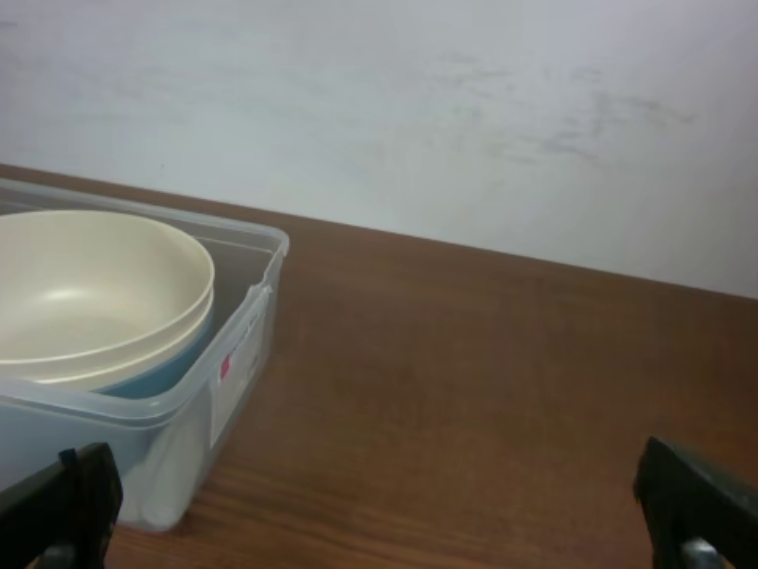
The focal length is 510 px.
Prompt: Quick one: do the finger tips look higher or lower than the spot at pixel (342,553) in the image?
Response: Higher

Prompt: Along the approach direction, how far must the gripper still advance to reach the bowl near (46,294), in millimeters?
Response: ~244 millimeters

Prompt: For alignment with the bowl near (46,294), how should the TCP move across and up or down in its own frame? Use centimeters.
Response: Left 22.4 centimeters and down 8.3 centimeters

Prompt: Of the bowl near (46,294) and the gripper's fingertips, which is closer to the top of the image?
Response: The bowl near (46,294)

